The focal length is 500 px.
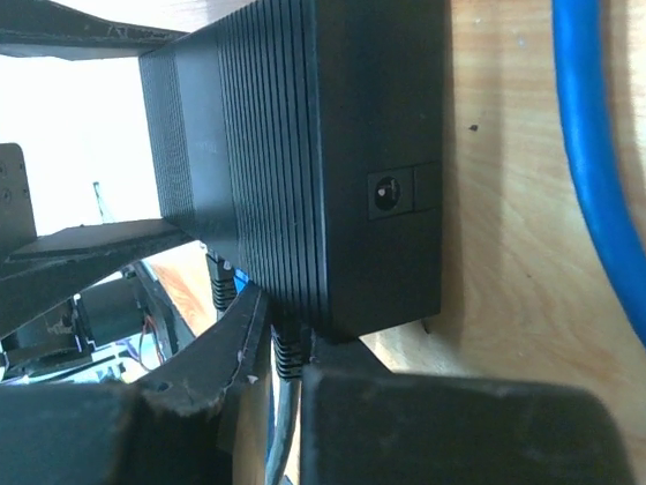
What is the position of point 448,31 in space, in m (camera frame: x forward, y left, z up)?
(0.094, -0.024, 0.040)

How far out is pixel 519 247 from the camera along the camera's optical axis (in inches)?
3.67

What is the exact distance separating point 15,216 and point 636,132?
0.200m

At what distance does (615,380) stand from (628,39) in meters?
0.053

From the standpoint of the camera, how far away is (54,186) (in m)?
0.703

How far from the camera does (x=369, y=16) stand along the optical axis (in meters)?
0.087

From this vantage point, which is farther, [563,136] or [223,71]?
[223,71]

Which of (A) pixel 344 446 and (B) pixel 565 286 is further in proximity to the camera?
(B) pixel 565 286

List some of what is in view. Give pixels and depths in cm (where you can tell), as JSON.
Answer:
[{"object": "switch", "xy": [327, 155], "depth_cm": 9.1}, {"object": "blue cable", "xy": [615, 224]}]

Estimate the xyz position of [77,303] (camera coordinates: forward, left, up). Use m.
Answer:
(0.487, 0.247, -0.061)

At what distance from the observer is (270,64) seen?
10.1 centimetres

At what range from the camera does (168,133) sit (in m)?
0.177

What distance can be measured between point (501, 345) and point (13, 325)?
0.140 meters

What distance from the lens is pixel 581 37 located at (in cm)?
6.8

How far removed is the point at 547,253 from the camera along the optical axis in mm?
89

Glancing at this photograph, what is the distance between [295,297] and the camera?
11.1 cm
